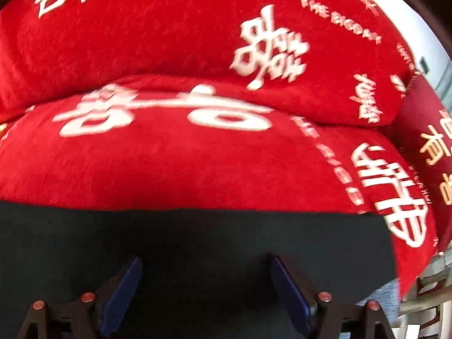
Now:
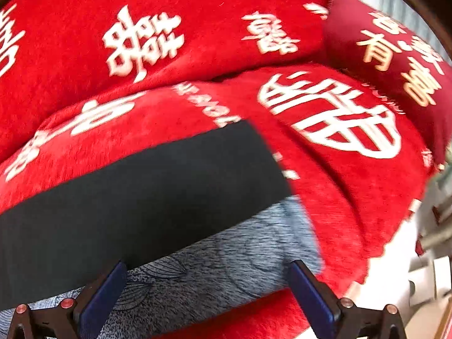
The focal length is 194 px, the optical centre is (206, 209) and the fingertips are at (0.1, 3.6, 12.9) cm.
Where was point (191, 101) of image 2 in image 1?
[321, 151]
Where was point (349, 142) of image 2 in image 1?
[402, 231]
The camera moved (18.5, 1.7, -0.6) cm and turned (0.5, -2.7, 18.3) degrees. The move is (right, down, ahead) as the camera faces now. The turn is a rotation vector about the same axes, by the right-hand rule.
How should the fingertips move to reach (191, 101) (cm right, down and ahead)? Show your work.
Same point in image 1: (321, 151)
Lens distortion: too large to triangulate
Estimated depth ~ 26.9 cm
Right of the camera ~ -2.3 cm
Down from the camera ~ -17.0 cm
From the fingertips = (right, down, depth) - fingertips = (-2.3, -17.0, 26.9) - (0.1, 3.6, 12.9) = (-2.4, -20.6, 14.0) cm
Would the fingertips close on that exact spot? no
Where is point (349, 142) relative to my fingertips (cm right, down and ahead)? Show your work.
Same point in image 1: (402, 231)
Lens distortion: too large to triangulate
Estimated depth ~ 21.4 cm
Right of the camera ~ 21.1 cm
Down from the camera ~ -9.8 cm
From the fingertips = (right, down, depth) - fingertips = (21.1, -9.8, 21.4) - (0.1, 3.6, 12.9) = (21.0, -13.4, 8.5) cm
Would the fingertips close on that exact spot? no
